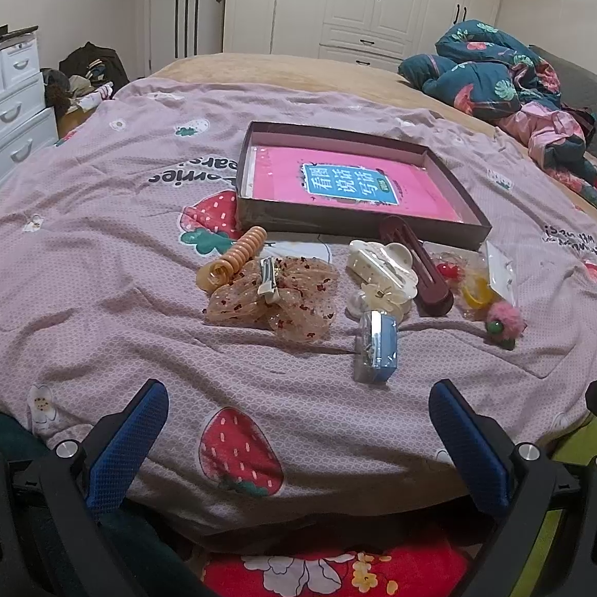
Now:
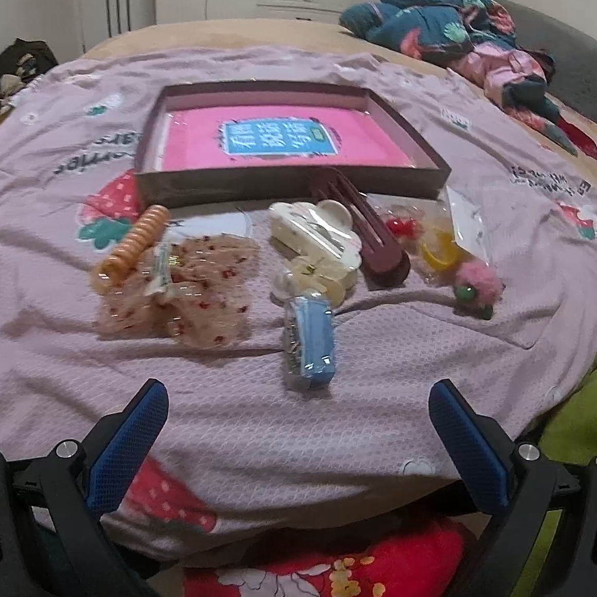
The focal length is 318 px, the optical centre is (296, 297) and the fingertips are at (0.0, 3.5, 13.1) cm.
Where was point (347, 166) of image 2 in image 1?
[407, 216]
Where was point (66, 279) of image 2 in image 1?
[171, 272]
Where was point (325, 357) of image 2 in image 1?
[390, 356]
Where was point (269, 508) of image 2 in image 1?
[330, 474]
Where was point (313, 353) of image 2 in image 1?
[382, 352]
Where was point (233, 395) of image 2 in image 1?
[317, 378]
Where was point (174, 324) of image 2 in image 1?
[275, 320]
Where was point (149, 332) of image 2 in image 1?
[252, 324]
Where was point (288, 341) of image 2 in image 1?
[362, 344]
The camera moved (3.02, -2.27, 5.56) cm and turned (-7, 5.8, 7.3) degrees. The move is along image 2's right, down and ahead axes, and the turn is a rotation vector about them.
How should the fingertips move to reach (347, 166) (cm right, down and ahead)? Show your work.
In image 1: (407, 216)
Lens distortion: too large to triangulate
Estimated depth ≈ 25.0 cm
Right of the camera ≈ 4.3 cm
Down from the camera ≈ -11.0 cm
From the fingertips = (right, down, depth) - fingertips = (4.3, -11.0, 25.0) - (0.0, 3.5, 13.1) = (4.3, -14.5, 11.9) cm
Between the fingers? no
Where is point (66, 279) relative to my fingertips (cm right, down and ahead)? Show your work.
In image 1: (171, 272)
Lens distortion: too large to triangulate
Estimated depth ≈ 18.4 cm
Right of the camera ≈ -16.5 cm
Down from the camera ≈ -1.3 cm
From the fingertips = (right, down, depth) - fingertips = (-16.5, -1.3, 18.4) - (0.0, 3.5, 13.1) = (-16.5, -4.8, 5.3) cm
Between the fingers? no
